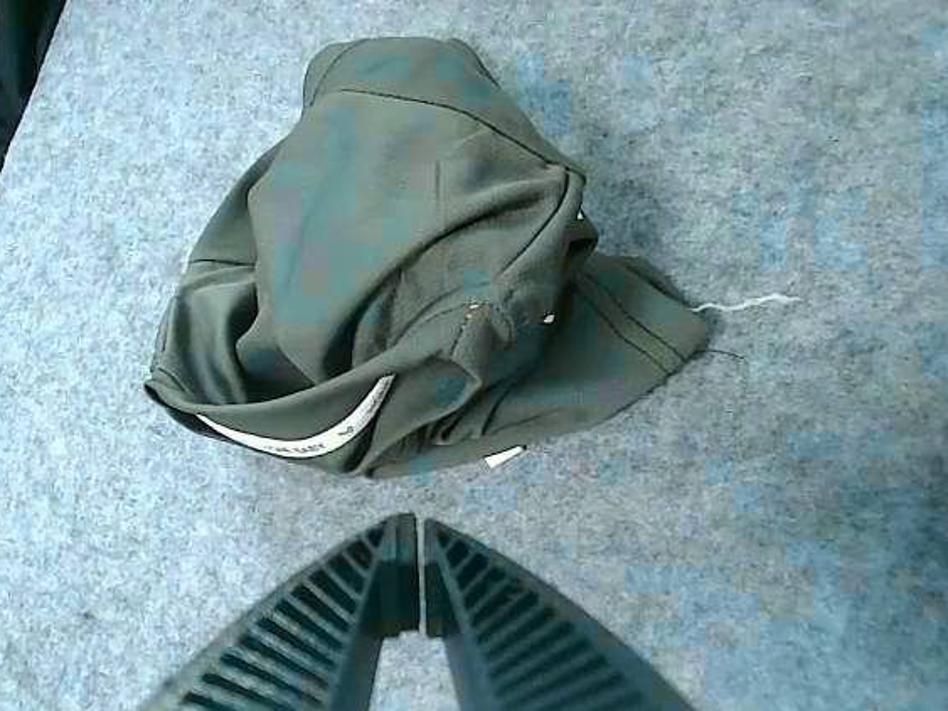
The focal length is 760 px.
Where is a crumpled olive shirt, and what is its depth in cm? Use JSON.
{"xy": [404, 253], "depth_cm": 20.2}
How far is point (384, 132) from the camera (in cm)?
21.3
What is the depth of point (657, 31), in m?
0.27
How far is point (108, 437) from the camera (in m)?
0.34
